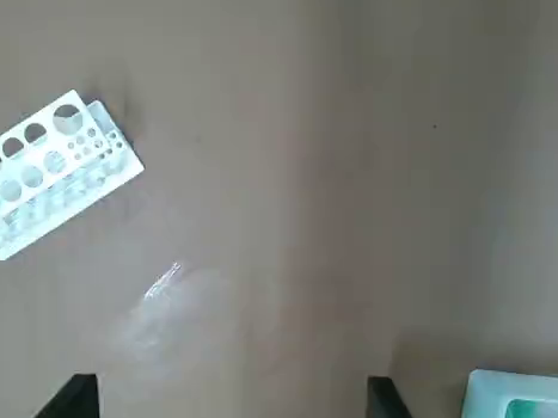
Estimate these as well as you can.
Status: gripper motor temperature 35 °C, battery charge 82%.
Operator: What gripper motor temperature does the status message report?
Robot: The reported gripper motor temperature is 35 °C.
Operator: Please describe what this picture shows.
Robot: The picture shows a brownish-grey surface with a white rack with round holes at the left, a small clear, shiny item, part of a pale teal object at the lower right, and two dark gripper tips at the bottom edge.
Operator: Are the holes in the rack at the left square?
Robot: No, they are round.
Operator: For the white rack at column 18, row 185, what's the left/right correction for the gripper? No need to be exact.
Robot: 25 cm to the left
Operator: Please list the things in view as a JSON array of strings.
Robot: ["white rack with round holes", "clear shiny item", "pale teal object", "two black gripper tips", "brownish-grey surface"]
